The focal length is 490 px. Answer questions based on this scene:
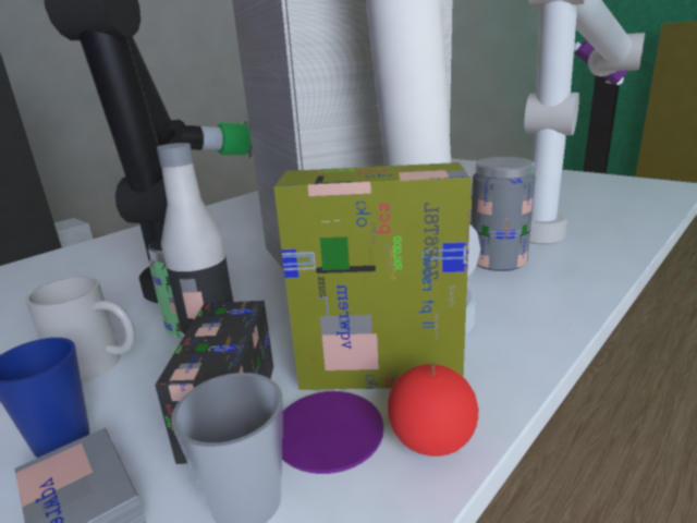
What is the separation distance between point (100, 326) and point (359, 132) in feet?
1.175

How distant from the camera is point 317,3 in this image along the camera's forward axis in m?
0.507

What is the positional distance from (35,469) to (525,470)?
1.240 meters

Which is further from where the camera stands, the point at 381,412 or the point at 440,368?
the point at 381,412

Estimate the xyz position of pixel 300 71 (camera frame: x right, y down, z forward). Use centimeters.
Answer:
(-5.2, -20.5, 52.3)

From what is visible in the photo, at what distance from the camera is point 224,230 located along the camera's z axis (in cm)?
94.4

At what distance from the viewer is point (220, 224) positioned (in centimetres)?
97.7

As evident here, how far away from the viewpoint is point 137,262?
2.684 feet

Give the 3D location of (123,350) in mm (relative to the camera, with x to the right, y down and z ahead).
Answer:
(-239, 94, 516)

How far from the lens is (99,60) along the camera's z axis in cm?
53.9

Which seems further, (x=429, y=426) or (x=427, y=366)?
(x=427, y=366)

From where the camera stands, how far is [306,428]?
422 mm

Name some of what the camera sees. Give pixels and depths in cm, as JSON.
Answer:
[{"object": "box", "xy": [375, 270], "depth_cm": 42.2}, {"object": "cup", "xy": [45, 394], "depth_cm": 38.5}, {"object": "bottle", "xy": [191, 240], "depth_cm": 46.6}]

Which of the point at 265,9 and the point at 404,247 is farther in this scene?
the point at 265,9

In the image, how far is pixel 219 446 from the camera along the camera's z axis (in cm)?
29.3

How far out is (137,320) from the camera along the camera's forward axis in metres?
0.628

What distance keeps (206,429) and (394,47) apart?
35.6cm

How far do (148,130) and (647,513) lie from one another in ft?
4.431
